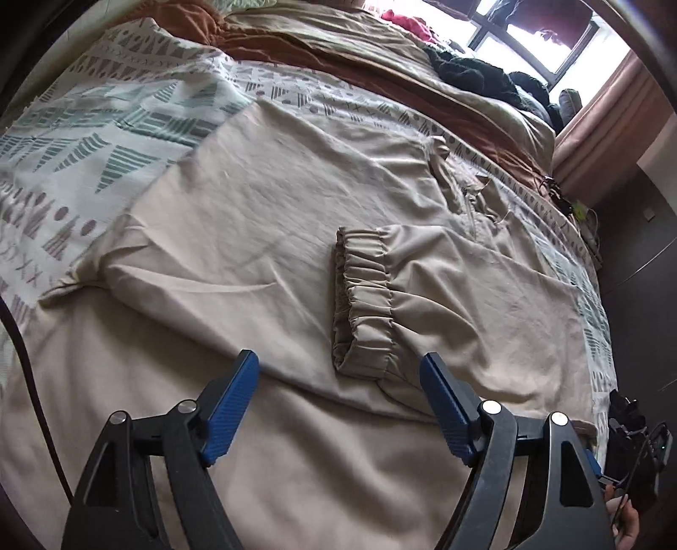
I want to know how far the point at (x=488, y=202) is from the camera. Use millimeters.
Approximately 350 millimeters.
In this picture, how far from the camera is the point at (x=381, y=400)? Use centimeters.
Approximately 14.3 centimeters.
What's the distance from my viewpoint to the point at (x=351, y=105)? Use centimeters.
Approximately 35.6 centimeters.
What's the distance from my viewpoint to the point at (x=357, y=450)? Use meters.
Approximately 0.127 meters.
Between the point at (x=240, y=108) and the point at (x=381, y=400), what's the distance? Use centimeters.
Approximately 34.2 centimeters.
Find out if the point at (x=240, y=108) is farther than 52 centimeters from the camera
No.
